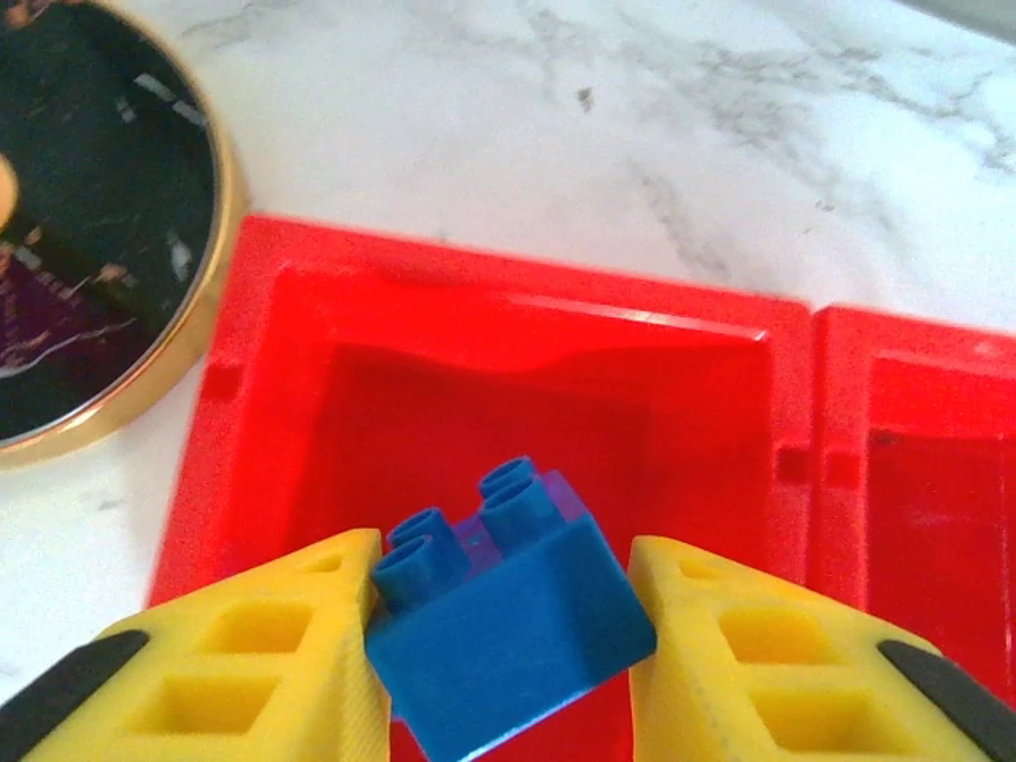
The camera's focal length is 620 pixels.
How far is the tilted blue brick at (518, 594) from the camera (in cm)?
7.5
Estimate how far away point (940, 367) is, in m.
0.13
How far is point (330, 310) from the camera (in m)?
0.15
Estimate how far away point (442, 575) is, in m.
0.08
